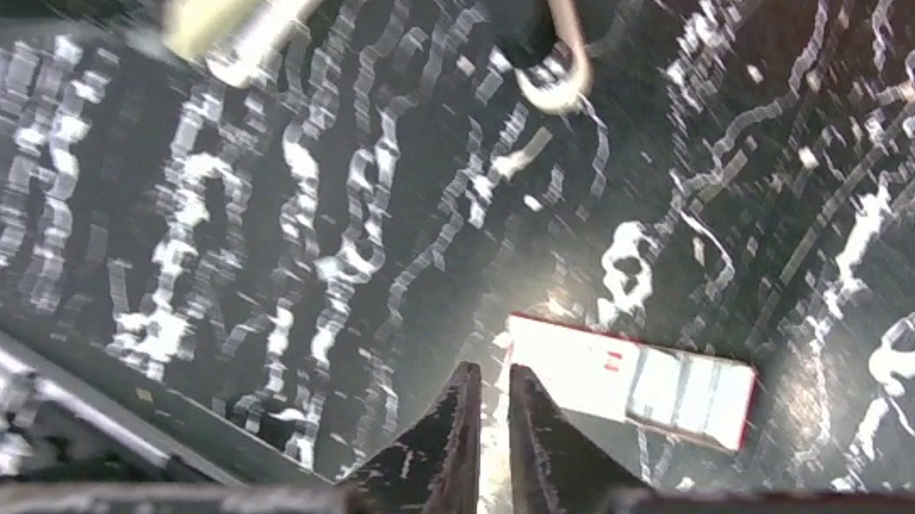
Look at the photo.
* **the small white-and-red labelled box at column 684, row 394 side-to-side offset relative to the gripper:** Right 0.089 meters
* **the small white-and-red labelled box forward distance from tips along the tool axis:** 0.089 meters
